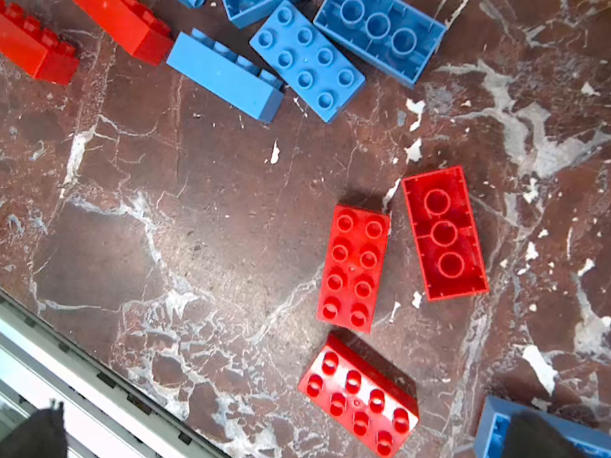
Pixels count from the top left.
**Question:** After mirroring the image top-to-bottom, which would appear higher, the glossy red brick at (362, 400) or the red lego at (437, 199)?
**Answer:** the glossy red brick

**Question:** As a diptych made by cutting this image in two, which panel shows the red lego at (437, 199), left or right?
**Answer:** right

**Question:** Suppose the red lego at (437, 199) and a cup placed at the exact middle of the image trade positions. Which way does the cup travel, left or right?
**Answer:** right

